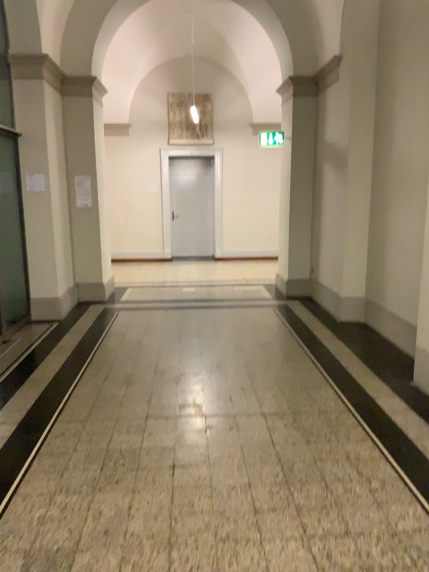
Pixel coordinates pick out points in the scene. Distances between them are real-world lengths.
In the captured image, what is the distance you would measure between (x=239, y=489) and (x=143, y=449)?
0.68 m

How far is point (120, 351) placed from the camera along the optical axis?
4559 mm

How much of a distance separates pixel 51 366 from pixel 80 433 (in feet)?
4.02

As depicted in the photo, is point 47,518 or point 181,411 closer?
point 47,518

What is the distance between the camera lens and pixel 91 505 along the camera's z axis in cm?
234

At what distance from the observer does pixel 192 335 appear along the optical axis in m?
4.95

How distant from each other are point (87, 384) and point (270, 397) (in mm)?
1444

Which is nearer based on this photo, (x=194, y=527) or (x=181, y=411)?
(x=194, y=527)

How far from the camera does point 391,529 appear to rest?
2158 millimetres

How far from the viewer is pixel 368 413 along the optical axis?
11.1 feet

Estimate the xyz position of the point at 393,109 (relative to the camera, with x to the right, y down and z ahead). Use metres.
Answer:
(1.74, -1.64, 4.62)

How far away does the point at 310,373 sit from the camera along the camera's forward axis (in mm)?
4027

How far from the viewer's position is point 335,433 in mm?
3035

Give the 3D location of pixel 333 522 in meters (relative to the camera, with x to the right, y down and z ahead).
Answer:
(0.55, 1.12, 2.20)

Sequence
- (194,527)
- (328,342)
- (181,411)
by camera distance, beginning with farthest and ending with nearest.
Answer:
(328,342) → (181,411) → (194,527)

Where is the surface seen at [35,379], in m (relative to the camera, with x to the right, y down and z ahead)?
(-1.44, 0.81, 3.87)

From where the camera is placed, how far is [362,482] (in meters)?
2.50

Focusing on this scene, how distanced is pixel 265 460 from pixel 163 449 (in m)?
0.61

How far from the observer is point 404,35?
14.5ft

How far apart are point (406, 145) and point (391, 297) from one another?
1473 millimetres

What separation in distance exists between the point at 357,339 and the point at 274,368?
1.18 metres

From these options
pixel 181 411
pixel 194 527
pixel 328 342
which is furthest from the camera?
pixel 328 342
